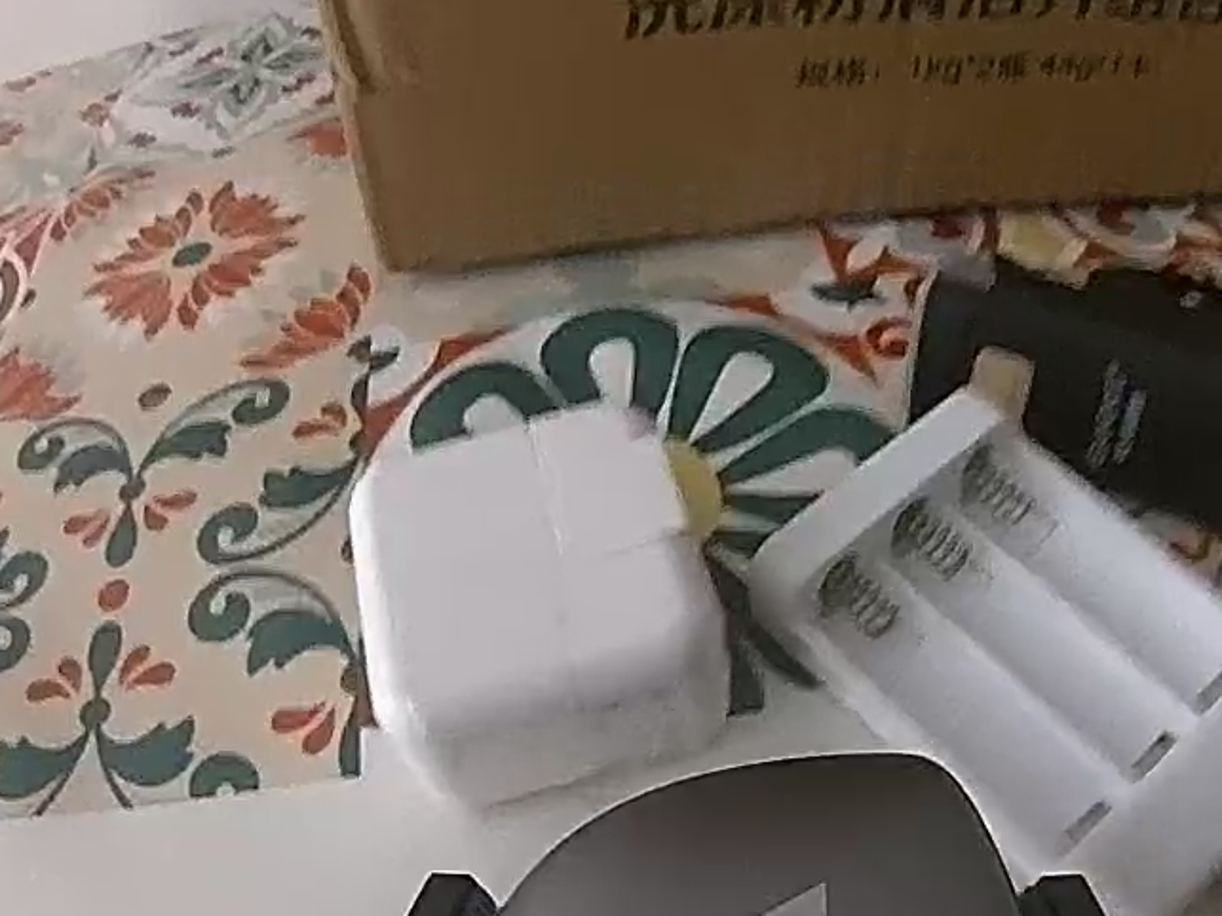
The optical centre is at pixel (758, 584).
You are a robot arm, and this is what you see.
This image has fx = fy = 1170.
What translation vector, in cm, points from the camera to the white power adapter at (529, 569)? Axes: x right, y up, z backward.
(-2.8, 0.4, -14.4)
